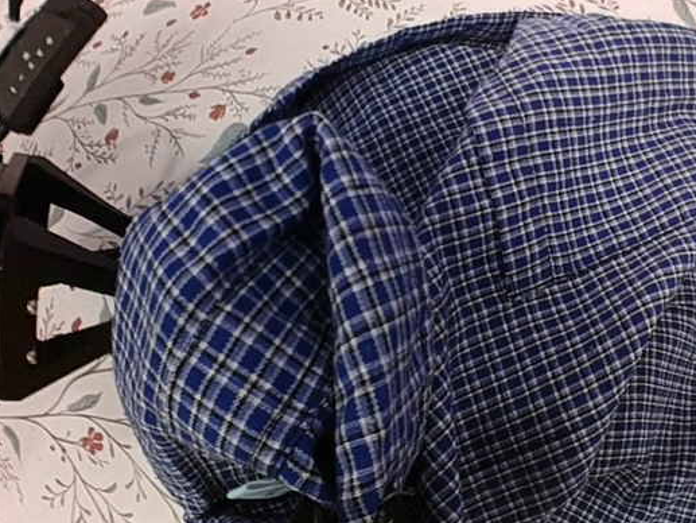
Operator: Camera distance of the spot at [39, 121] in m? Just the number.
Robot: 0.134
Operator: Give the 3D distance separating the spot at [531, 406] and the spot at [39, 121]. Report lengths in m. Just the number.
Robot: 0.194
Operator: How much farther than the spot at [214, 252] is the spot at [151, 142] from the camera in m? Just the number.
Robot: 0.167
